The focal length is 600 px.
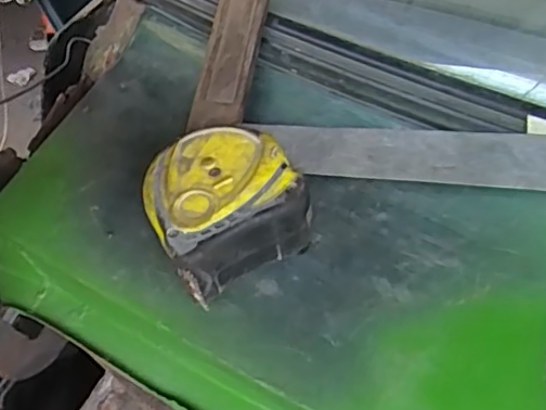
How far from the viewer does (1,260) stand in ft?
1.063

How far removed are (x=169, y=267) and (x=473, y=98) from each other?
0.529 feet

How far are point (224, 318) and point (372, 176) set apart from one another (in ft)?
0.307

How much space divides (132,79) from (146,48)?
24 millimetres

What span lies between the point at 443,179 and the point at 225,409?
0.140 m

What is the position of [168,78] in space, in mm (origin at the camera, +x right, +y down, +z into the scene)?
(-62, -75, 357)

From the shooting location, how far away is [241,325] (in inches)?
9.98

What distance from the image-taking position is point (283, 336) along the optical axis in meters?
0.248

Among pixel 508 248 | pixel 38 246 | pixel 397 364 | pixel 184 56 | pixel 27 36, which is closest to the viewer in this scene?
pixel 397 364

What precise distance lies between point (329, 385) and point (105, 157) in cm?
17.0

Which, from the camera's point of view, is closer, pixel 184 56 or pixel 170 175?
pixel 170 175

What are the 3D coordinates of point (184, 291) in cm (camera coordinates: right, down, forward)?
(-3.9, 3.8, 26.6)

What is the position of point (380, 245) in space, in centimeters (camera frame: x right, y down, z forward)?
(4.8, 1.8, 27.0)

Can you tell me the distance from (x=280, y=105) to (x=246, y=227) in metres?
0.103

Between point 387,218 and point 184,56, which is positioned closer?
point 387,218

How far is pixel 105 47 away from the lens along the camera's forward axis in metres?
0.421

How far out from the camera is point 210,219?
9.41 inches

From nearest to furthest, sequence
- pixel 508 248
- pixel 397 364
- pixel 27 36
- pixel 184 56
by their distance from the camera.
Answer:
pixel 397 364 → pixel 508 248 → pixel 184 56 → pixel 27 36

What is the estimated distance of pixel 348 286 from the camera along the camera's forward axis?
10.19 inches

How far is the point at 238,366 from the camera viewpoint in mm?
243

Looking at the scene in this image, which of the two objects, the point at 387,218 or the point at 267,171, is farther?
the point at 387,218

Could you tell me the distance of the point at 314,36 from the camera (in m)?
0.321

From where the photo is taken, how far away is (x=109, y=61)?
0.418 m
